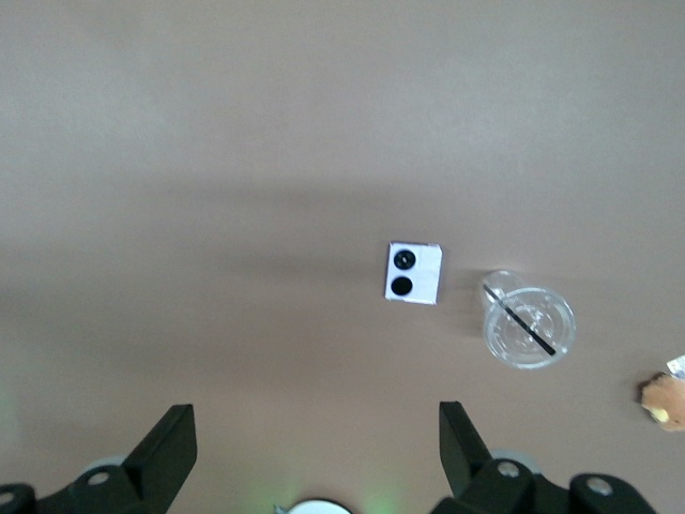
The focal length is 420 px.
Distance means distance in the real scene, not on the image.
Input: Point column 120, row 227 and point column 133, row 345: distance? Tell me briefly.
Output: Roughly 20.8 centimeters.
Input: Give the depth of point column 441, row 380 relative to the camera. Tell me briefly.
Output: Close to 64.9 centimeters.
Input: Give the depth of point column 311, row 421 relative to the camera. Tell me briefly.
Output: Close to 70.1 centimeters.
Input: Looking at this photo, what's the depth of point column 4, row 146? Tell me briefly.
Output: About 65.6 centimeters.
